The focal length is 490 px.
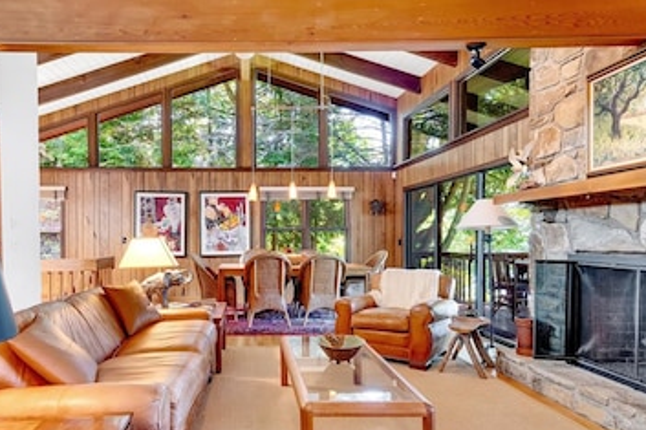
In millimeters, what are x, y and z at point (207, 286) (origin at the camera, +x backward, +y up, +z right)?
(-6461, -987, -1613)

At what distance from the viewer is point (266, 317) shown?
687 centimetres

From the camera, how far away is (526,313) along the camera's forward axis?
524 centimetres

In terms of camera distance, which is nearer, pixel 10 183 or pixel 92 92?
pixel 10 183

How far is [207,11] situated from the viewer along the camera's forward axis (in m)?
3.02

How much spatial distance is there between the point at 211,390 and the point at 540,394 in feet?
7.99

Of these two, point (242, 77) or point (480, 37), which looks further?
point (242, 77)

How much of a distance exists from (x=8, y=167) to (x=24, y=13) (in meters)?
2.02

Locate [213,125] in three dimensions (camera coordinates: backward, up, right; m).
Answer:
(-8.41, 1.55, -1.98)

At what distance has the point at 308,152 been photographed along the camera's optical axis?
8.70 m

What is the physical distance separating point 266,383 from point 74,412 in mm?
2249

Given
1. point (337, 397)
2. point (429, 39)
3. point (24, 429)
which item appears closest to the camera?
point (24, 429)

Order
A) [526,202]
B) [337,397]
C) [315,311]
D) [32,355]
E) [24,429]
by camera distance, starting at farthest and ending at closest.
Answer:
[315,311], [526,202], [337,397], [32,355], [24,429]

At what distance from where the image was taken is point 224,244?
8.33 metres

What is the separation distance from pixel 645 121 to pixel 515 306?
8.29 feet

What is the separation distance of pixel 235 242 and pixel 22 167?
4291 mm

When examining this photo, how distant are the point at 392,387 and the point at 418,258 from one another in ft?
17.5

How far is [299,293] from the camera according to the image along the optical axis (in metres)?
6.55

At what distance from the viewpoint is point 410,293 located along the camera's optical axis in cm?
515

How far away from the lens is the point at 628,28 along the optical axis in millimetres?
3386

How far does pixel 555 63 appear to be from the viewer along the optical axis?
4360mm

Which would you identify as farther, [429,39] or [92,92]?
[92,92]

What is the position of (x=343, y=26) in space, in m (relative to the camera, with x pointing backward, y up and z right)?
(-3.16, 1.17, 0.09)
